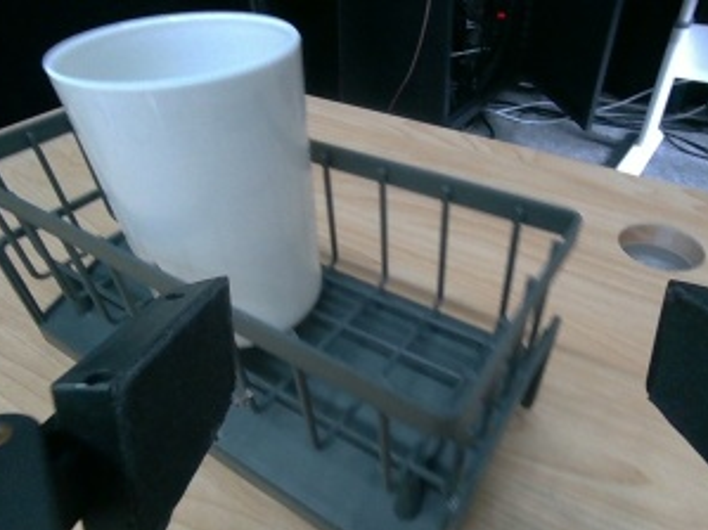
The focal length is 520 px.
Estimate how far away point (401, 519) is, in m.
0.17
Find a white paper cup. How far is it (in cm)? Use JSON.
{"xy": [178, 86], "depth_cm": 12.5}
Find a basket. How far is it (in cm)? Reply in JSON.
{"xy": [382, 391], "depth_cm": 11.4}
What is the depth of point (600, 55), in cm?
141.5
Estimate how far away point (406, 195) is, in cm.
36.7
